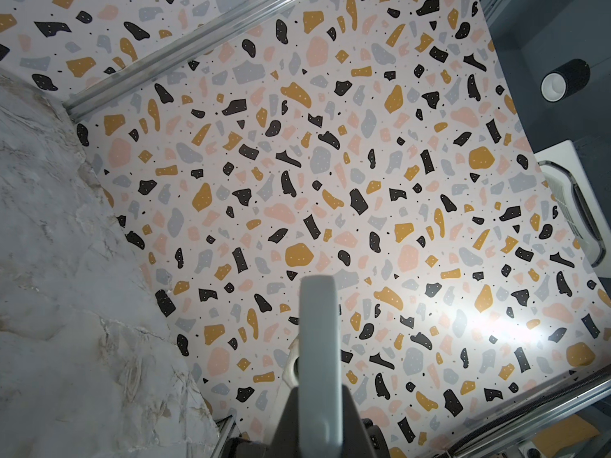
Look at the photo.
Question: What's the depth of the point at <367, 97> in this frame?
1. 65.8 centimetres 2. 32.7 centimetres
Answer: 1.

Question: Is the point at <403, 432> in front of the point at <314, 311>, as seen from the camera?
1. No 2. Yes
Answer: 1.

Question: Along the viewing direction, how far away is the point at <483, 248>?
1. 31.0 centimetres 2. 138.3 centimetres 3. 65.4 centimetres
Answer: 3.

